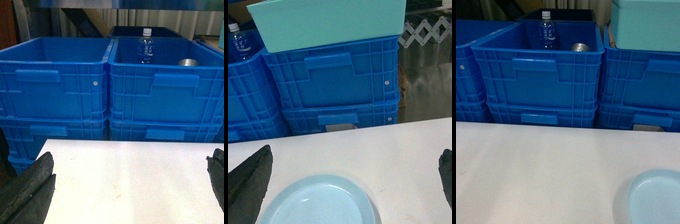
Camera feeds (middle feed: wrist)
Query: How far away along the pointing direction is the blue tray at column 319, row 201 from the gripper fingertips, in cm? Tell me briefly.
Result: Roughly 14.8 cm.
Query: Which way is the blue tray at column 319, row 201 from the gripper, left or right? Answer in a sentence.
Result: I'm going with left.
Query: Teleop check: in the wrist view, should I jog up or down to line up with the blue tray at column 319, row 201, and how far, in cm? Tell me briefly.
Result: About 25.1 cm down.
